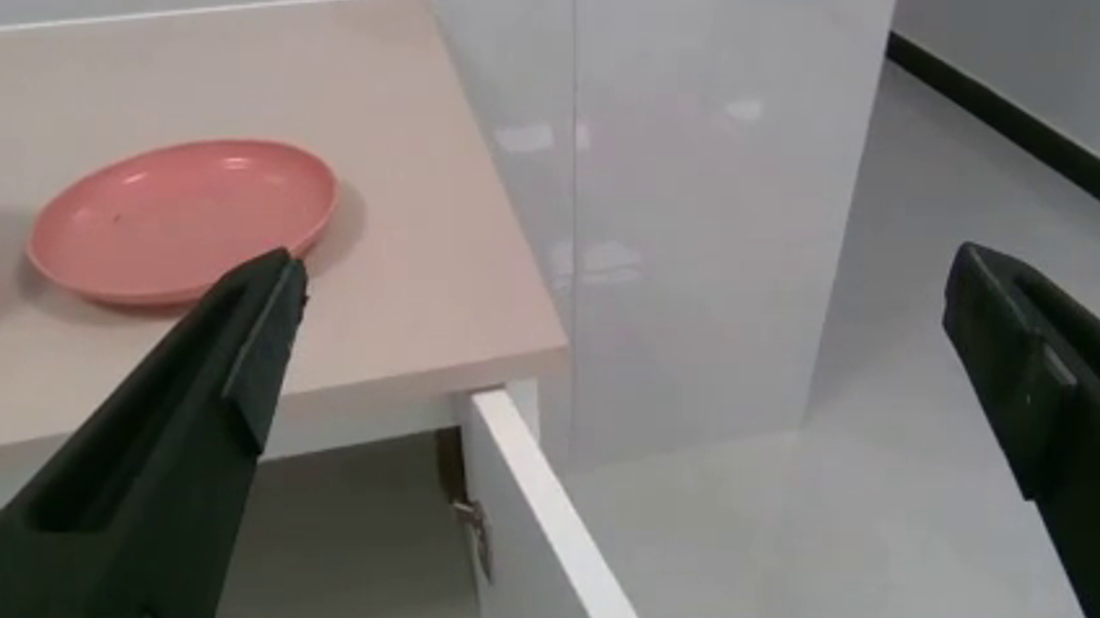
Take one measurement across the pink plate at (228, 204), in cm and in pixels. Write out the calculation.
Physical span ≈ 16.3 cm
Edge pixels: (42, 274), (331, 166)
Span in the image = √((331 - 42)² + (274 - 166)²) = 309 px
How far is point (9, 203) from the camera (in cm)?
50.8
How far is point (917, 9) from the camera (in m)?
2.137
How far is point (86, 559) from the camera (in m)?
0.073
